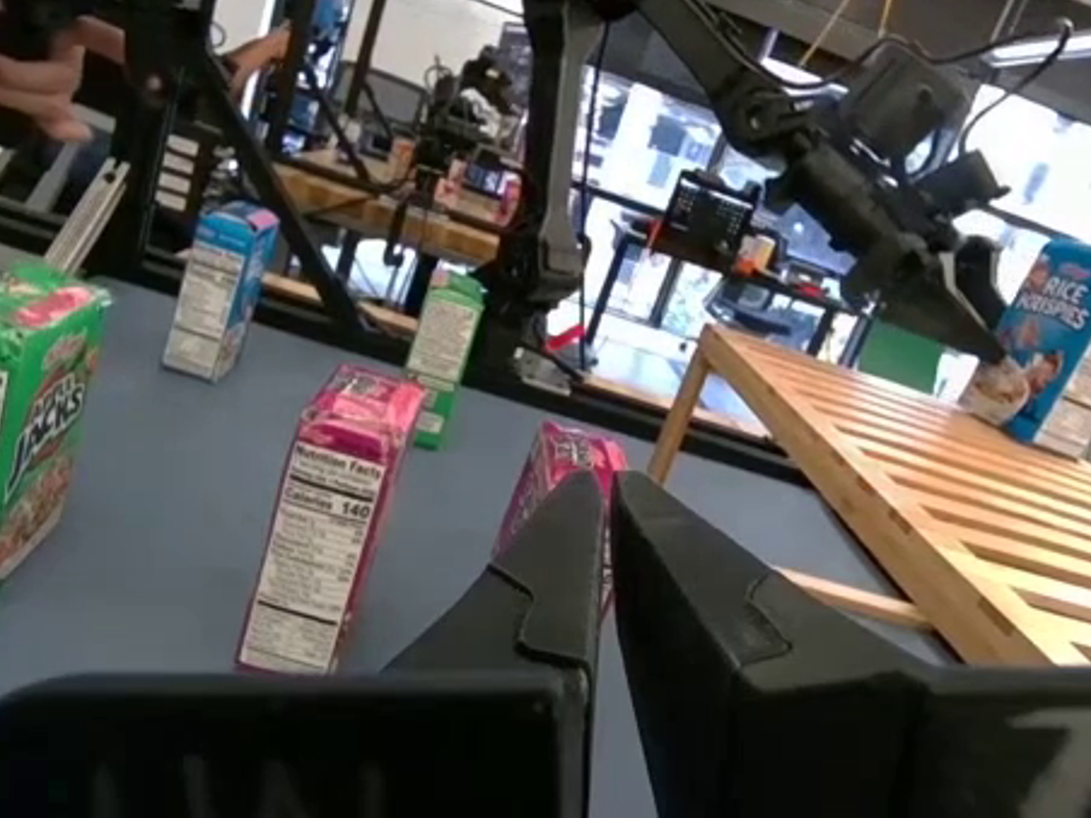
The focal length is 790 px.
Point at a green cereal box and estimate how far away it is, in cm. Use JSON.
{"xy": [1, 339], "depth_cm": 27.0}
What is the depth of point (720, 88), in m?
0.612
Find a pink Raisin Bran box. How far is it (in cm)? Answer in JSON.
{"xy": [365, 409], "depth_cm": 30.9}
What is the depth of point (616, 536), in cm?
9.2
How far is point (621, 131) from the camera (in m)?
4.040
